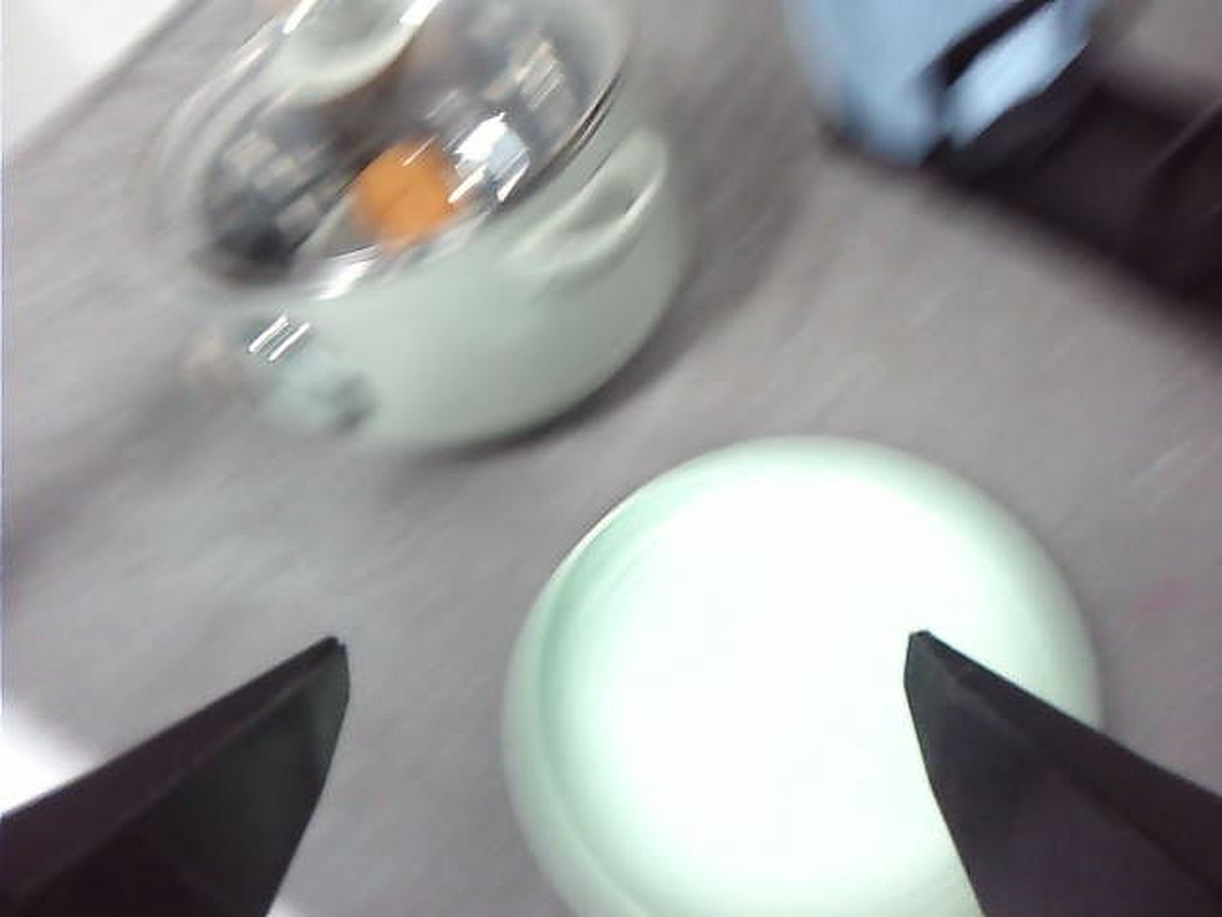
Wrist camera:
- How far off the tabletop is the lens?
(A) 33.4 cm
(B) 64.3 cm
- A
